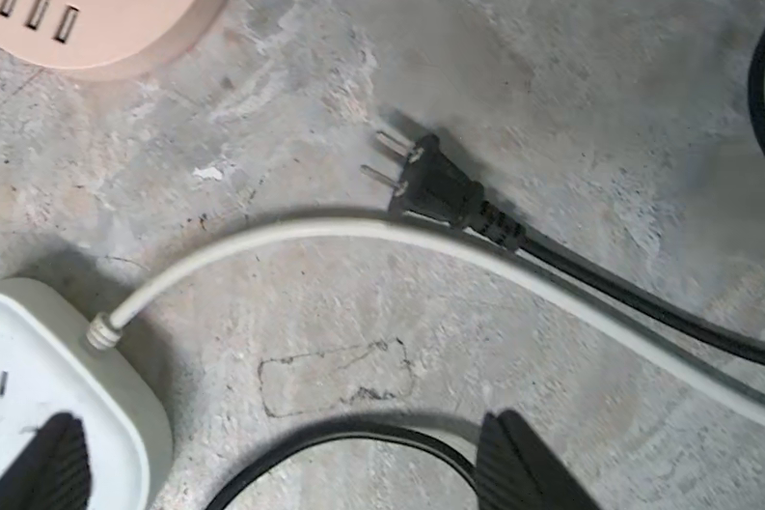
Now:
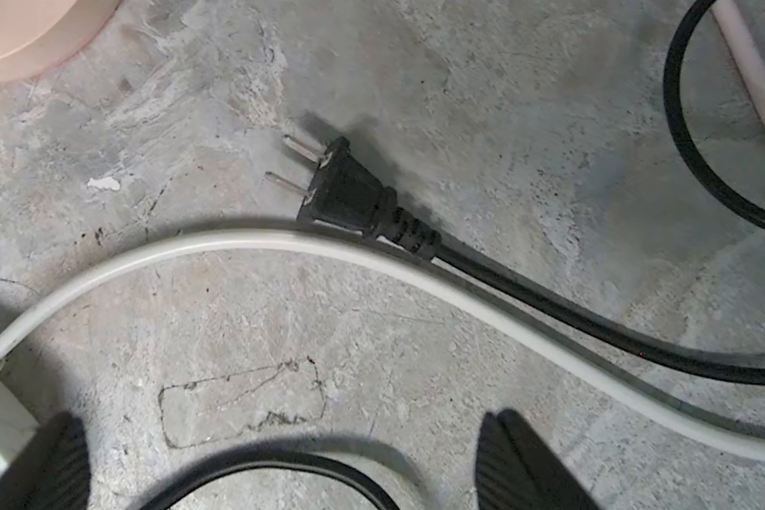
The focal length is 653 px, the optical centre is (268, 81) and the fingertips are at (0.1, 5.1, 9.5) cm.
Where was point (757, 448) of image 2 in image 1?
out of view
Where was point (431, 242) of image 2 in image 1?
[515, 235]
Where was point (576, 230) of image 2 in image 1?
[657, 226]
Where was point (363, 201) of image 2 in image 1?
[452, 194]
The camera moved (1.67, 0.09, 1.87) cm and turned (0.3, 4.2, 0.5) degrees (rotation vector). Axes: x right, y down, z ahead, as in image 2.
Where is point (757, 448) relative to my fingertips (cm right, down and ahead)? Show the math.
Match in image 1: out of view, so can't triangulate
Estimated depth ~ 20.5 cm
Right of the camera ~ 15.4 cm
Down from the camera ~ 10.8 cm
Offset = (right, down, depth) - fingertips = (15.4, 10.8, 20.5) - (0.1, 5.1, 9.5) = (15.3, 5.7, 11.0) cm
Would the fingertips close on that exact spot? no
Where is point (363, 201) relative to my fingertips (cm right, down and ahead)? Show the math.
Match in image 1: (452, 194)
Lens distortion: small
Without the rotation = (452, 194) rotated by (-0.3, -4.2, -0.5) degrees = (402, 194)
Disparity in x = 402 - 363 = 39 px
Pixels from centre = 402 - 268 = 134 px
Depth = (focal length * move right - pixels from centre * move ahead) / disparity = (653 * 1.67 - 134 * 1.87) / 39 = (1090.51 - 250.58) / 39 = 839.93 / 39 = 21.5 cm
Right of the camera ~ 3.1 cm
Down from the camera ~ 3.7 cm
Offset = (right, down, depth) - fingertips = (3.1, 3.7, 21.5) - (0.1, 5.1, 9.5) = (3.0, -1.4, 12.0) cm
Would the fingertips close on that exact spot? no
